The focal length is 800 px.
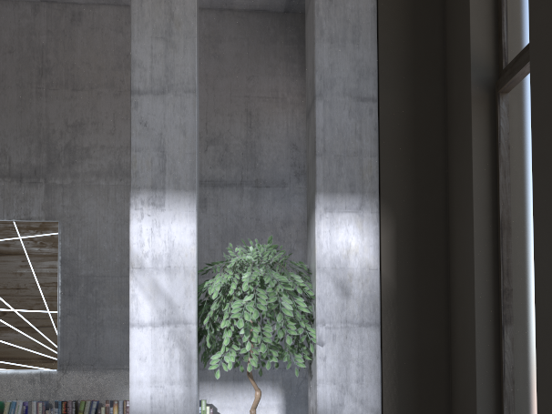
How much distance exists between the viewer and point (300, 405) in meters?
8.15

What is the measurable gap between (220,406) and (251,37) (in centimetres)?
392

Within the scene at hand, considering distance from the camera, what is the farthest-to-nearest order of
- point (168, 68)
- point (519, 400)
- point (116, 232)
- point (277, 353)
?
point (116, 232), point (168, 68), point (277, 353), point (519, 400)

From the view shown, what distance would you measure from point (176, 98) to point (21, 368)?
413cm

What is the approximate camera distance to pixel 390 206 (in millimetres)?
5105

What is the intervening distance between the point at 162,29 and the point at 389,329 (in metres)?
2.34

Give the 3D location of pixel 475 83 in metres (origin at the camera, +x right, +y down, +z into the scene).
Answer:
(1.16, -0.71, 4.76)

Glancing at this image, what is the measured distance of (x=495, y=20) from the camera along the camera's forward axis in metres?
4.85

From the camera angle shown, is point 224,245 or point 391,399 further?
point 224,245

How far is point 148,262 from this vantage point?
4931mm

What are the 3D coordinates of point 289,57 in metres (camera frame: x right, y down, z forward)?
(0.15, -1.57, 8.86)

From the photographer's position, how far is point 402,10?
5358 mm

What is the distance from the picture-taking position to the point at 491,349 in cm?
446

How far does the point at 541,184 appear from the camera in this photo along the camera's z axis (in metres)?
3.65

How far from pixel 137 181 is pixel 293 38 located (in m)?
4.33

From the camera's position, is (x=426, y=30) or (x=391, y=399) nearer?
(x=391, y=399)

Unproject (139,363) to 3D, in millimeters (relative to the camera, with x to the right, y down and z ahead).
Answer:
(-829, 949, 4807)

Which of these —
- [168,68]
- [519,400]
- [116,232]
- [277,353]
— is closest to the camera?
[519,400]

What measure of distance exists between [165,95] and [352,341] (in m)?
1.92

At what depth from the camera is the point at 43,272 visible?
26.9 ft

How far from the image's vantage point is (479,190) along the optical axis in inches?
183

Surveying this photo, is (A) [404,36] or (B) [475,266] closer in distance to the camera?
(B) [475,266]

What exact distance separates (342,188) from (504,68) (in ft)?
3.91
